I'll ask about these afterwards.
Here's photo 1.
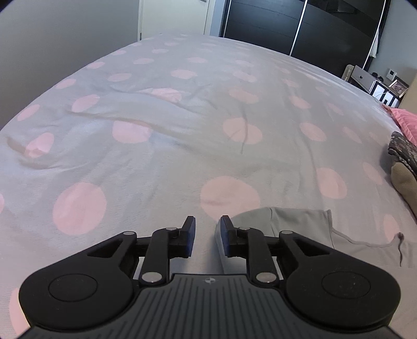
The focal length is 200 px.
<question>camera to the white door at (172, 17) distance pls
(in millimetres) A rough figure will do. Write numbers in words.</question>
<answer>one thousand five hundred ninety-four millimetres</answer>
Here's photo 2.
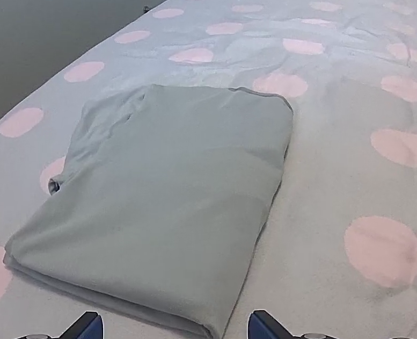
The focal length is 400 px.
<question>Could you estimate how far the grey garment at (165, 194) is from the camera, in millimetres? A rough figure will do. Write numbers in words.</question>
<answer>three hundred fifty-three millimetres</answer>
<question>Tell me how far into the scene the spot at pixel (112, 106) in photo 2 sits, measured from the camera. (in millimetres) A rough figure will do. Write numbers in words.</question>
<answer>four hundred sixty-three millimetres</answer>
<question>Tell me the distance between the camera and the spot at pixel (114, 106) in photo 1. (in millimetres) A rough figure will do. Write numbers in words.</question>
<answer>three hundred thirty millimetres</answer>
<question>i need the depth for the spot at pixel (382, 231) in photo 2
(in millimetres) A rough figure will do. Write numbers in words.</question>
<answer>three hundred twenty-nine millimetres</answer>
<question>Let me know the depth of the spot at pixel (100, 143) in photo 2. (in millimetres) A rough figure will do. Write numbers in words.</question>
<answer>four hundred fifteen millimetres</answer>
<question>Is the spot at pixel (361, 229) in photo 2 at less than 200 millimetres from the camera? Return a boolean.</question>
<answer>false</answer>
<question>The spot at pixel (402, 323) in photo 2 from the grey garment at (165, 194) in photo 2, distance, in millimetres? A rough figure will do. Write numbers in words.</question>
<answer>two hundred twenty-five millimetres</answer>
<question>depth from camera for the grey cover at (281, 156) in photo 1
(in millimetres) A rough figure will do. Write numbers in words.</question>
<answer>three hundred six millimetres</answer>
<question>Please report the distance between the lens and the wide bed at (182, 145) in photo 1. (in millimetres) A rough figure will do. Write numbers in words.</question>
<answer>two hundred eighty-one millimetres</answer>
